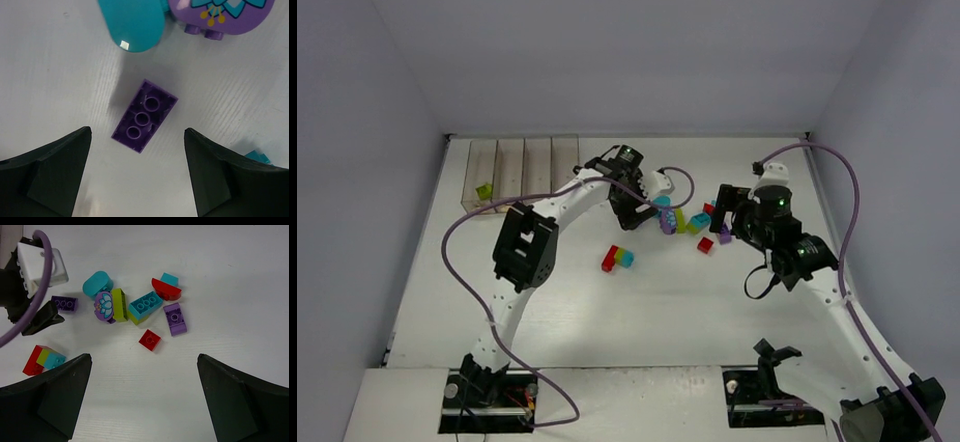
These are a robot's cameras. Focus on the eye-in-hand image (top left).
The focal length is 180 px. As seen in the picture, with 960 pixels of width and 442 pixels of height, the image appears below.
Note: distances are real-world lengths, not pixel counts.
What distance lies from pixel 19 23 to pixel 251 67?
0.201 m

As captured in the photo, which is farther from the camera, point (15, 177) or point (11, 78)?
point (11, 78)

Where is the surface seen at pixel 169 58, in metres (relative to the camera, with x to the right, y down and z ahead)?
(0.023, -0.044, 0.149)

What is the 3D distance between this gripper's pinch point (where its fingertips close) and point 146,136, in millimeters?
13

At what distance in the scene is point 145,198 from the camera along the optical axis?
0.216 m

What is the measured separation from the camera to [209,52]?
0.143m

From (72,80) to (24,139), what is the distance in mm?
100

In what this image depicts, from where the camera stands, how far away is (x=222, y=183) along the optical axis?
3.03 inches

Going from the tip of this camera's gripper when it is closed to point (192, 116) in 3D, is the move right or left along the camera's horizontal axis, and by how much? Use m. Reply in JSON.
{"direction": "right", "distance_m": 0.053}

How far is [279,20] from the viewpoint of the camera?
129mm

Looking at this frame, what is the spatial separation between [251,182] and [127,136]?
114 mm

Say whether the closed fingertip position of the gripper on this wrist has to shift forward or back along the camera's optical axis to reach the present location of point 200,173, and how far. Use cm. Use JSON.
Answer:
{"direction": "back", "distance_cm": 4.4}

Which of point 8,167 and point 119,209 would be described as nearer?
point 8,167

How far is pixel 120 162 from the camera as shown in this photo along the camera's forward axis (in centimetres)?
19.8

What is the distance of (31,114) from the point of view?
7.35 inches

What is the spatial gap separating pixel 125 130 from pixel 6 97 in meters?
0.133

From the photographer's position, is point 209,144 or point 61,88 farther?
point 61,88

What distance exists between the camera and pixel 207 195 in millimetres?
94

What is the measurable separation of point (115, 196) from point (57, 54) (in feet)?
0.579

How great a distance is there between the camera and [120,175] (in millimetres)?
206

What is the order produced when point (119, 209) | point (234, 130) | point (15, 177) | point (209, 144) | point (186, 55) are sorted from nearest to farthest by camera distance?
point (15, 177) < point (209, 144) < point (186, 55) < point (234, 130) < point (119, 209)

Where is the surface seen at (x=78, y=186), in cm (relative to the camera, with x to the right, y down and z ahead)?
(-4.5, 5.3, 12.3)

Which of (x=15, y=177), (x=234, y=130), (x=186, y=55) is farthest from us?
(x=234, y=130)

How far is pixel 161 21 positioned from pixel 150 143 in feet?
0.379

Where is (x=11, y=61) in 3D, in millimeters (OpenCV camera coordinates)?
(-126, -47, 166)

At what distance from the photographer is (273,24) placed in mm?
131

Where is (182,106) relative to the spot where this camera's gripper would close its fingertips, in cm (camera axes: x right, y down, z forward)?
(4.2, -2.2, 1.5)
